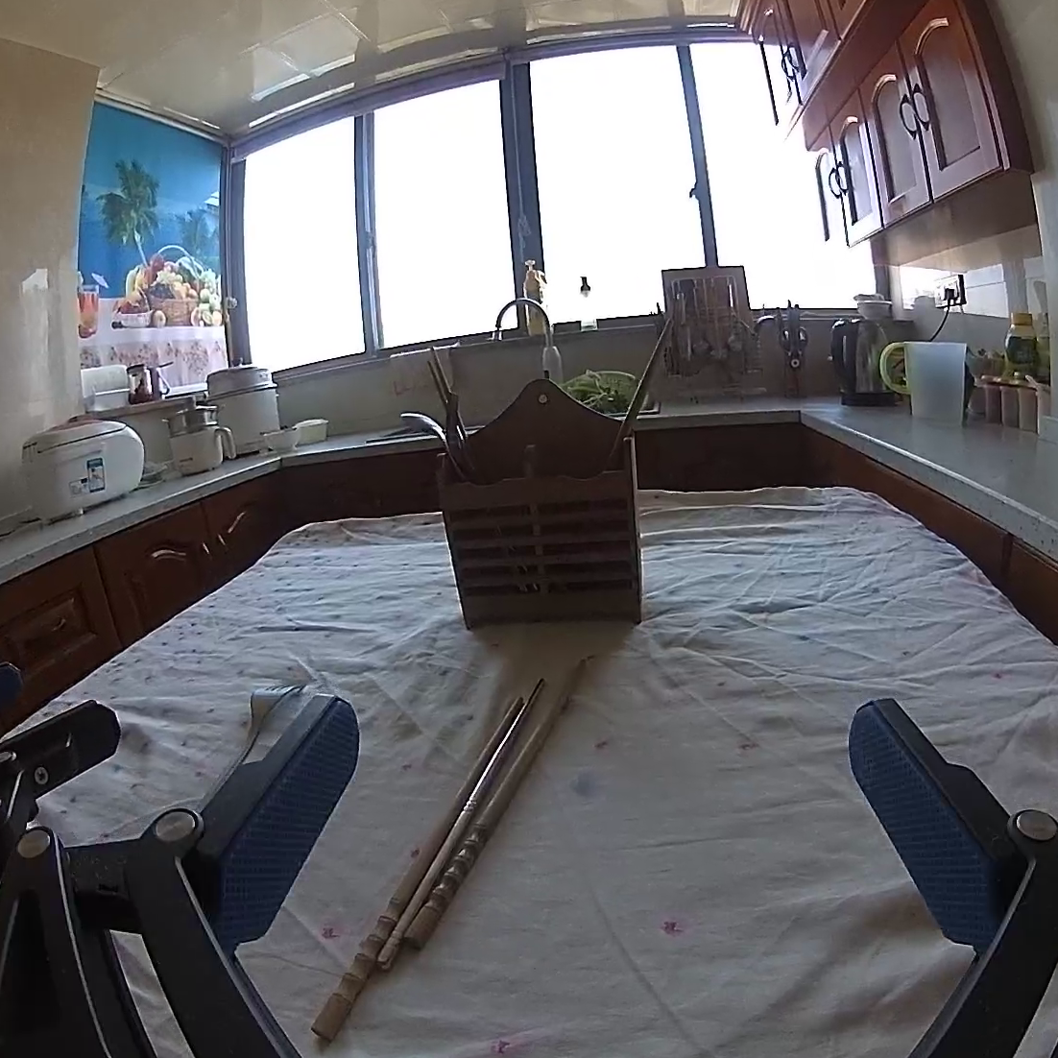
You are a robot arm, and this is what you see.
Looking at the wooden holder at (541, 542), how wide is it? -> Looks like 5.7 in.
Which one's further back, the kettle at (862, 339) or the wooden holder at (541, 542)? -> The kettle is the farther one.
